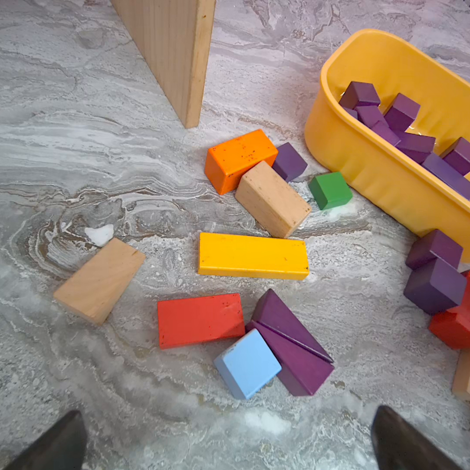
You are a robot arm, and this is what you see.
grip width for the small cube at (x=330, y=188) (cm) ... 3
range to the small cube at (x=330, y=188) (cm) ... 28
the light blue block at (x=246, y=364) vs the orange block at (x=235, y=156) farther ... orange block
